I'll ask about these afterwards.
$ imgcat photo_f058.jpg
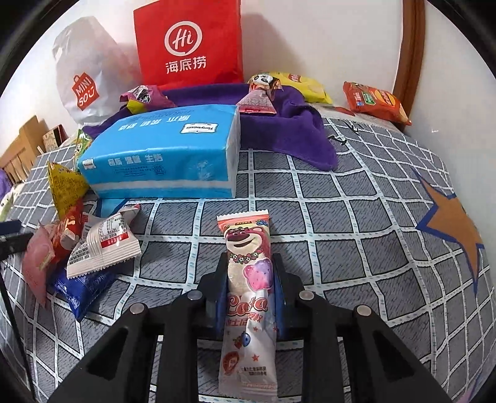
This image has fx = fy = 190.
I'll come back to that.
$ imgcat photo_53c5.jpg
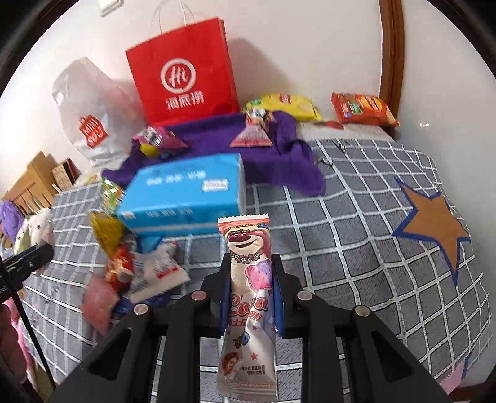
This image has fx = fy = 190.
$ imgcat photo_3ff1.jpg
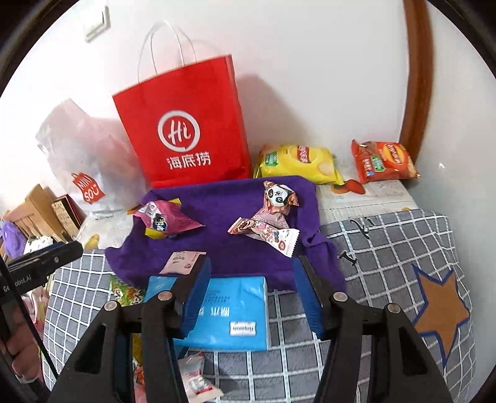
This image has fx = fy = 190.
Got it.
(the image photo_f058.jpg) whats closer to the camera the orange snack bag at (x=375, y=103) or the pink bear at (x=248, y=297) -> The pink bear sits closer.
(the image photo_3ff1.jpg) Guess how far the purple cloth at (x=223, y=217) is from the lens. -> Depth: 35.4 centimeters.
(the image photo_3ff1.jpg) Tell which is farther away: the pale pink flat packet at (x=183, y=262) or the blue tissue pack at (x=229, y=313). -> The pale pink flat packet is further.
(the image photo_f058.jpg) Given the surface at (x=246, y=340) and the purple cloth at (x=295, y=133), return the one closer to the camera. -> The nearer one is the surface at (x=246, y=340).
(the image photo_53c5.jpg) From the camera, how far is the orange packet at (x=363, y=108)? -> I'd estimate 38.5 centimeters.
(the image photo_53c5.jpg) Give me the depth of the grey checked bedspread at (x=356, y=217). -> Its depth is about 21.1 centimeters.
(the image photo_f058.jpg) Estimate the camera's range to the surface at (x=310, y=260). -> About 12.5 centimeters.
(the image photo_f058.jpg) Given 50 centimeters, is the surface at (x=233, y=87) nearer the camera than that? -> yes
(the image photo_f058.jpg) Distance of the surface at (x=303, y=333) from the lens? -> Somewhere near 6.1 centimeters.
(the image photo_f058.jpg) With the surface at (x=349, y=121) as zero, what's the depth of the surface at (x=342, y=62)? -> The surface at (x=342, y=62) sits 8.4 centimeters further back.
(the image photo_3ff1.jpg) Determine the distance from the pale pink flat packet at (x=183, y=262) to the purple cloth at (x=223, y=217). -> I get 12.4 centimeters.
